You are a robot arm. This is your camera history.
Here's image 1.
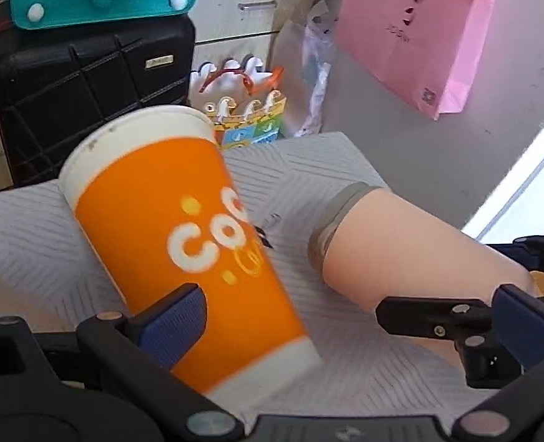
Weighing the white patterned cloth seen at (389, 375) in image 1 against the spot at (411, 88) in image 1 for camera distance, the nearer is the white patterned cloth seen at (389, 375) in image 1.
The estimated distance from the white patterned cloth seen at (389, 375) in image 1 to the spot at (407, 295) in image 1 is 6.0 centimetres.
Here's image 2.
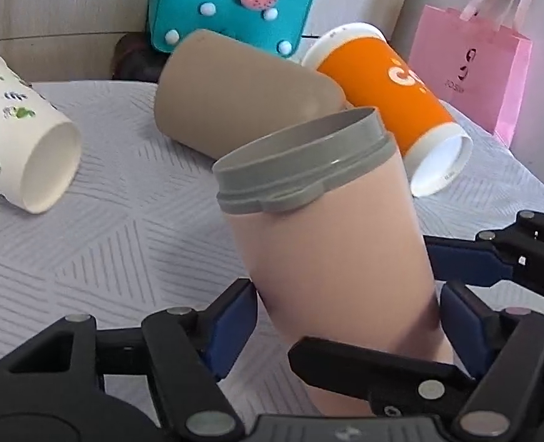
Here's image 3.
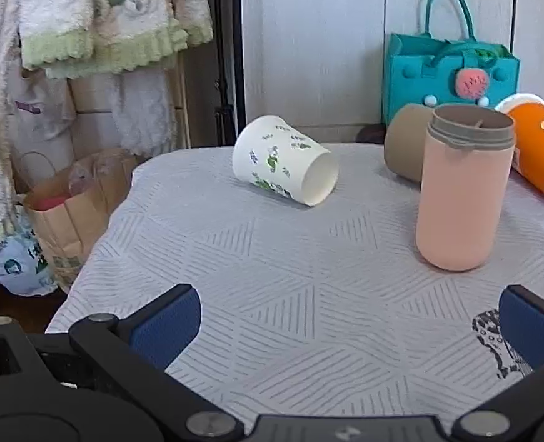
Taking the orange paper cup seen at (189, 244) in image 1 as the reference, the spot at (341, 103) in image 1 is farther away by 89.6 centimetres.
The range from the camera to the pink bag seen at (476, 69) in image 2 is 89.0 centimetres.
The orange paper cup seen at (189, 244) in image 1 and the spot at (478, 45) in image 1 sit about 68.1 centimetres from each other.
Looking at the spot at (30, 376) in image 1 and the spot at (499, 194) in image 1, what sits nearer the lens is the spot at (30, 376) in image 1.
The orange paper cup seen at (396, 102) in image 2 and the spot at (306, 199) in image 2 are 21.8 centimetres apart.
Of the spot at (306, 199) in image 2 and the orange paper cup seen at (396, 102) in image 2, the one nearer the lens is the spot at (306, 199) in image 2.
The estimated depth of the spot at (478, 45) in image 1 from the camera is 67.8 centimetres.
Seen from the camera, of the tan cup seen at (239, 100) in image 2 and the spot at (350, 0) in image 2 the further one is the spot at (350, 0) in image 2.
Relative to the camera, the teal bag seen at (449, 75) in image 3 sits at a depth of 88.3 centimetres.
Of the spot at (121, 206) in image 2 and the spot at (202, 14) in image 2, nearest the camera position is the spot at (121, 206) in image 2.
